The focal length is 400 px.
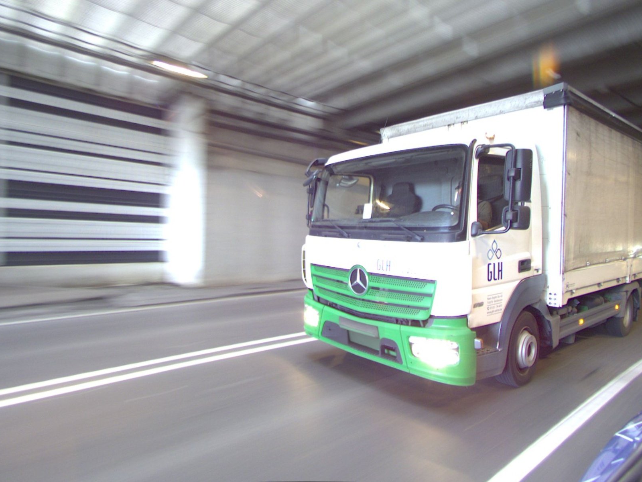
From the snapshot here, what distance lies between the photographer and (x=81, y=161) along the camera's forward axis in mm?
9356

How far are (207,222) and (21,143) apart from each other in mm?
4302

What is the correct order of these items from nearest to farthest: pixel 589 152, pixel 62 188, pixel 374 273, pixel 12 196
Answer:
pixel 374 273
pixel 589 152
pixel 12 196
pixel 62 188

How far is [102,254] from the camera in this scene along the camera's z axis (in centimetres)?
970

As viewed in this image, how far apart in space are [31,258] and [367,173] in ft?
25.8

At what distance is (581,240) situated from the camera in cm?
450

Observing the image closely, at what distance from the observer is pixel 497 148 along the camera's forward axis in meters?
3.66

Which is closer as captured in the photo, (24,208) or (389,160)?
(389,160)

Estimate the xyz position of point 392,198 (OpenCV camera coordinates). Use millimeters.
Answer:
(1040, -603, 5874)

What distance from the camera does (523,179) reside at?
4.10 metres

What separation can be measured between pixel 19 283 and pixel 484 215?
9418 mm

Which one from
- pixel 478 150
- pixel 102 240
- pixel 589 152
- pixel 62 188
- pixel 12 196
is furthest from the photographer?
pixel 102 240

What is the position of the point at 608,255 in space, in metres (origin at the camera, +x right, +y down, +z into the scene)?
(3.67, 0.17, 5.21)

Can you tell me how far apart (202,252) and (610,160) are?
8.24 meters

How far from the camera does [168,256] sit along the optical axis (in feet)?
35.5

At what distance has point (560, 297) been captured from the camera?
5.27m

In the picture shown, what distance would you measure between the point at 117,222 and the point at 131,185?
98cm

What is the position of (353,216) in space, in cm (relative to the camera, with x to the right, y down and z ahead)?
(39, -28, 485)

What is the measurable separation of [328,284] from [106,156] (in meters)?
7.68

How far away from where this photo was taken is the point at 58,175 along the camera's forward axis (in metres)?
9.03

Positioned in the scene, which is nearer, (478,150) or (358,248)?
(478,150)

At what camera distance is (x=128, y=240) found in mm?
10134
